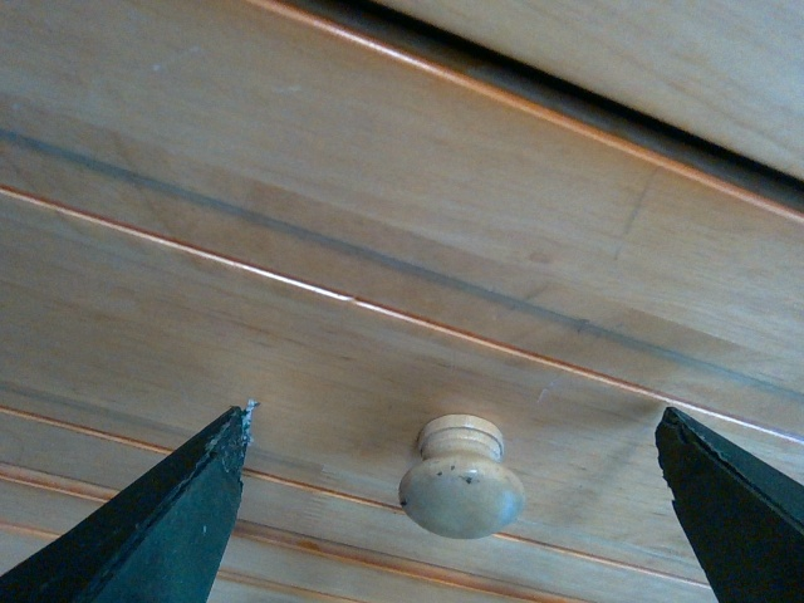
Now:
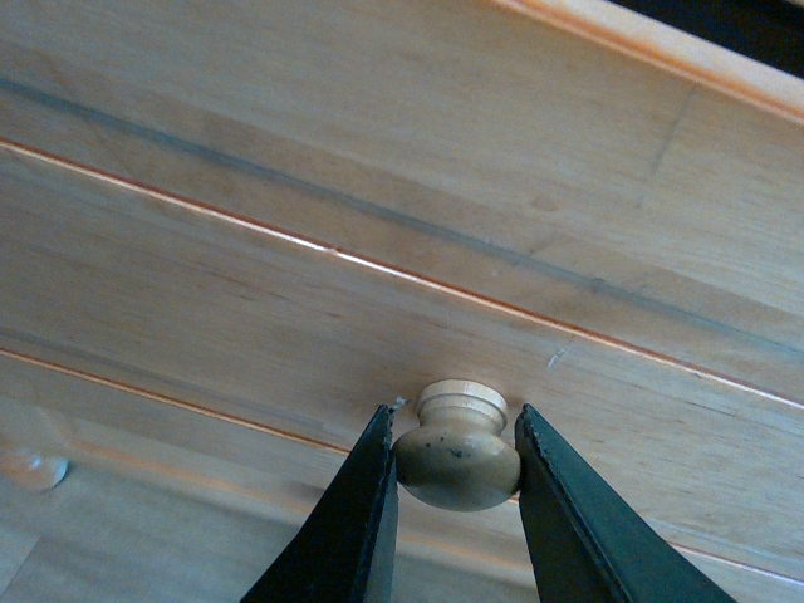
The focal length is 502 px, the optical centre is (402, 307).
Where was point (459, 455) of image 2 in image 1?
moved
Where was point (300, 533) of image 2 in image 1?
on the gripper
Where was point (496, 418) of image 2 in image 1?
moved
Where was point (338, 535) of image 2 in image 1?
on the gripper
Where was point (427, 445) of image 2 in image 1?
moved
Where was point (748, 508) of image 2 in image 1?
out of view
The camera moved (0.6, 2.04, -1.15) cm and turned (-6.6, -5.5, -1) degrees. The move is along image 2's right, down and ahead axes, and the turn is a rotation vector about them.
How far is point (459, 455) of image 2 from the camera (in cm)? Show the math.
In image 1: it moved, so can't triangulate
Depth by eye ≈ 8.4 cm
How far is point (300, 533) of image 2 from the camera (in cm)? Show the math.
In image 1: it moves with the camera, so can't triangulate
Depth by eye ≈ 6.6 cm
